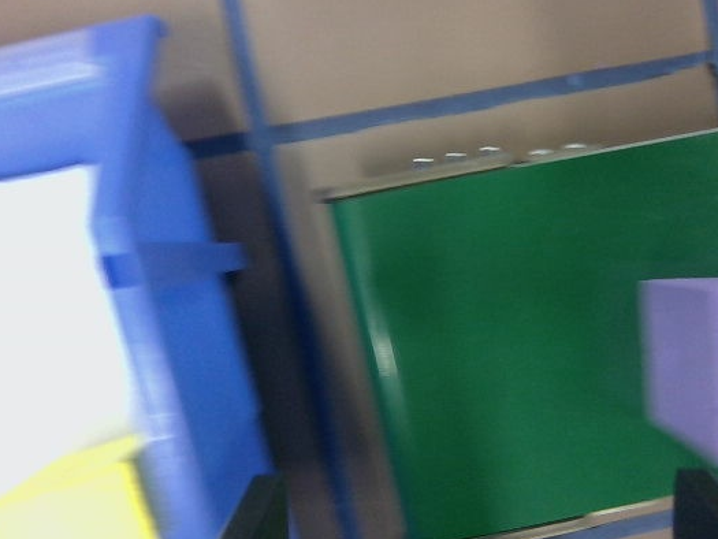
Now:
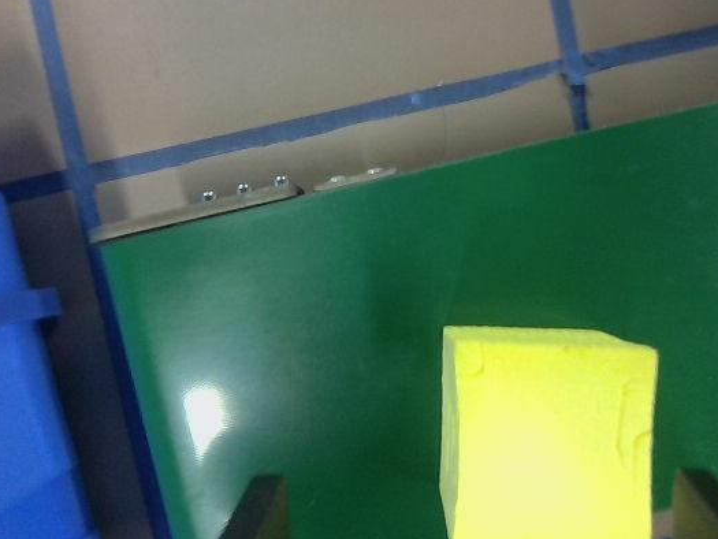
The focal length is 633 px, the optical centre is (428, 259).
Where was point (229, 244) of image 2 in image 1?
[448, 204]
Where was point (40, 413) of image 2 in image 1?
[230, 359]
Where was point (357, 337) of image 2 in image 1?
[559, 293]
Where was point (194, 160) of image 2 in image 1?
[368, 128]
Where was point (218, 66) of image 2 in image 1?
[394, 40]
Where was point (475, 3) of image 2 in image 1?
out of view
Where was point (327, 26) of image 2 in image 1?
[498, 8]
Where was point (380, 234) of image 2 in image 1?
[585, 200]
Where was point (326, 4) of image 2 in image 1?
out of view
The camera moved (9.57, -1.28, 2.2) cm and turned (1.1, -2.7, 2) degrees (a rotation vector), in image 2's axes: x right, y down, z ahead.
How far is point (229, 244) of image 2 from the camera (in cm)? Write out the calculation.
Same point in image 1: (448, 204)
Lens distortion: small
With the camera's turn undone = (448, 204) rotated by (-1.1, 2.7, -2) degrees = (476, 215)
Parallax in x = 476 − 229 = 247 px
Pixels from centre = 476 − 428 = 48 px
Depth = (focal length × move right − pixels from centre × move ahead) ÷ parallax = (633 × 9.57 − 48 × 2.2) ÷ 247 = (6057.81 − 105.6) ÷ 247 = 5952.21 ÷ 247 = 24.1 cm
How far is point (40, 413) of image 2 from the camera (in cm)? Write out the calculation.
Same point in image 1: (230, 359)
Lens distortion: small
With the camera's turn undone = (230, 359) rotated by (-1.1, 2.7, -2) degrees = (265, 376)
Parallax in x = 265 − 40 = 225 px
Pixels from centre = 265 − 428 = -163 px
Depth = (focal length × move right − pixels from centre × move ahead) ÷ parallax = (633 × 9.57 − (-163) × 2.2) ÷ 225 = (6057.81 − (-358.6)) ÷ 225 = 6416.41 ÷ 225 = 28.5 cm
